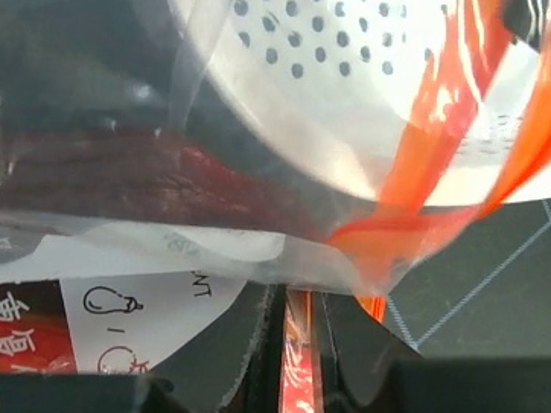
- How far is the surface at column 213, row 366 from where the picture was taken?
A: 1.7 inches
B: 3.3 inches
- B: 3.3 inches
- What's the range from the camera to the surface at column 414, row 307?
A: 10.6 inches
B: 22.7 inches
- A: 10.6 inches
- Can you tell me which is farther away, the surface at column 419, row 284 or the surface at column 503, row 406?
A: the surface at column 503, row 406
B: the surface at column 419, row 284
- B: the surface at column 419, row 284
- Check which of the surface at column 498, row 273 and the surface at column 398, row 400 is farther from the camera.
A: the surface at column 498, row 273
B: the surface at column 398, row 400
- A: the surface at column 498, row 273
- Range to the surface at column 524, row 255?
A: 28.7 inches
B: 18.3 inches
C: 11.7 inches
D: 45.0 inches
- C: 11.7 inches
